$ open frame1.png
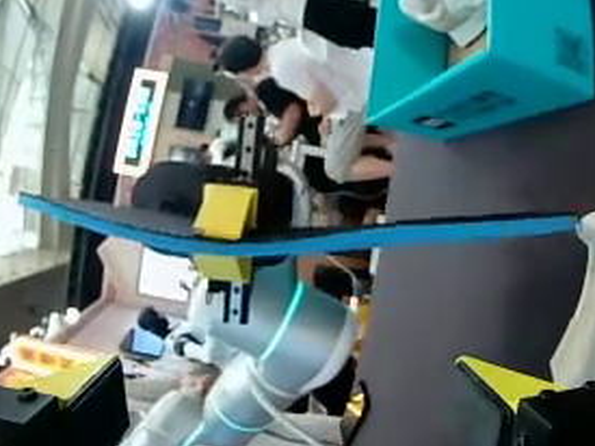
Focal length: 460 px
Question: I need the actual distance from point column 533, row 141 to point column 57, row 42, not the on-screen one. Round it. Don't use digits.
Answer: six hundred eighty-four centimetres

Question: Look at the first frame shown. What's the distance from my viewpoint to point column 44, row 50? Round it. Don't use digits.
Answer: five hundred fifty-three centimetres

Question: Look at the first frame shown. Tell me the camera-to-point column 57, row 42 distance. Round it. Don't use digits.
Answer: five hundred sixty centimetres

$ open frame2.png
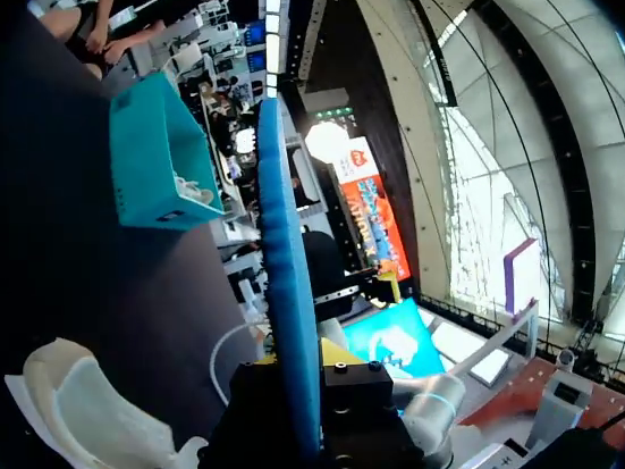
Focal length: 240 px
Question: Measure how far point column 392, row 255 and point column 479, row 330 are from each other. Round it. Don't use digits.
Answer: three hundred twenty-seven centimetres

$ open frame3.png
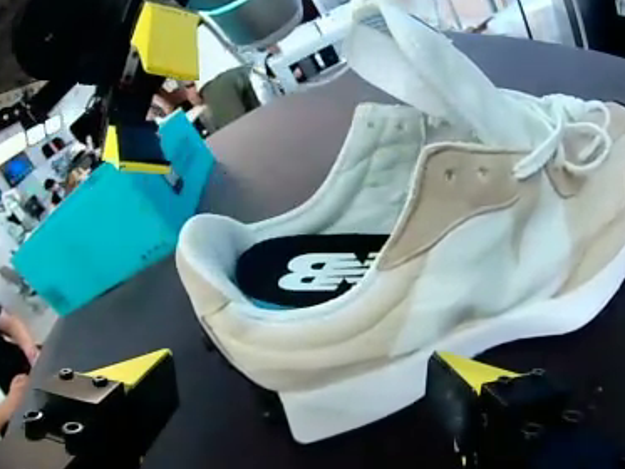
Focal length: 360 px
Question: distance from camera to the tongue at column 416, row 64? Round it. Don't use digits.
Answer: ten centimetres

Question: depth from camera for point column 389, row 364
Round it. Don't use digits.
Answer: fourteen centimetres

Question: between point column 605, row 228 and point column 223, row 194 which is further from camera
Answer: point column 223, row 194

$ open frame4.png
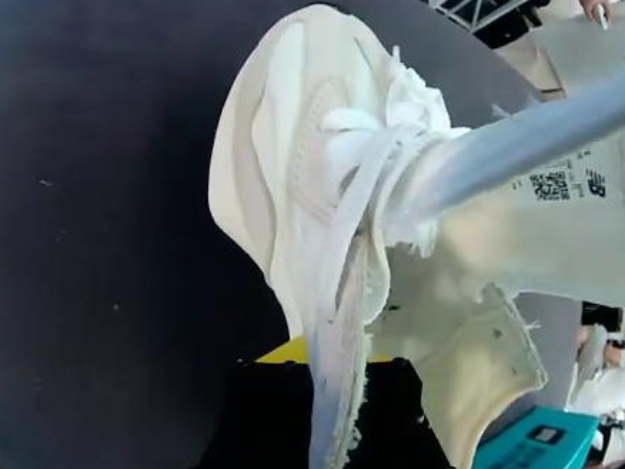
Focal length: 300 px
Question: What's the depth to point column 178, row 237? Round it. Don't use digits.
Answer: nineteen centimetres

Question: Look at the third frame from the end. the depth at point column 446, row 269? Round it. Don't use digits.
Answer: five hundred sixty centimetres

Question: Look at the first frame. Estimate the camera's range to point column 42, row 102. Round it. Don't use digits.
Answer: five hundred eighty-four centimetres

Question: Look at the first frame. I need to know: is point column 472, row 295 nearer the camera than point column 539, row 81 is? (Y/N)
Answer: N

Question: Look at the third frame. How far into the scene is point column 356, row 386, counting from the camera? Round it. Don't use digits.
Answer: fifteen centimetres

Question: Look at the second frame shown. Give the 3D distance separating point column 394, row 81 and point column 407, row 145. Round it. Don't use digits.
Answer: one hundred sixty-six centimetres

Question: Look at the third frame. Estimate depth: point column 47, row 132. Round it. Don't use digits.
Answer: four hundred sixty-eight centimetres

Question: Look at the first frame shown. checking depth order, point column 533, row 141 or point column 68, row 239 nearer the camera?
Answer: point column 533, row 141

